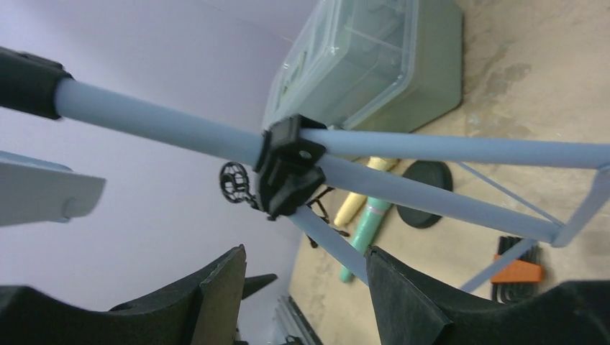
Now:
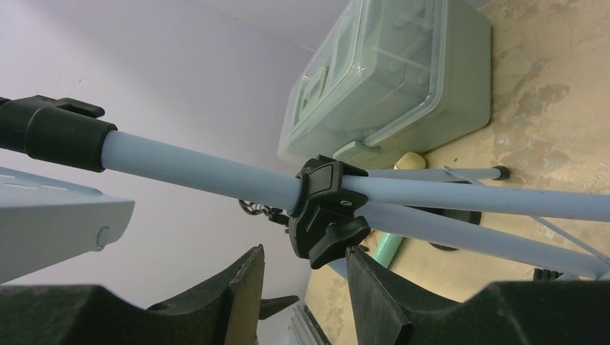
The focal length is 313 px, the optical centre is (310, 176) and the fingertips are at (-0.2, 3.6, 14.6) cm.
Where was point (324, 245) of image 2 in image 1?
[283, 194]
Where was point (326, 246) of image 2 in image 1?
[285, 196]
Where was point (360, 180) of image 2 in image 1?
[319, 132]
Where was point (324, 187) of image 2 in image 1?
[282, 137]
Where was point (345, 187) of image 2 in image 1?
[303, 137]
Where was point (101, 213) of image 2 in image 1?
[66, 183]
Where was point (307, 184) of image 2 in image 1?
[269, 139]
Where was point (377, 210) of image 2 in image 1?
[340, 167]
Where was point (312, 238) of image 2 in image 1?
[274, 190]
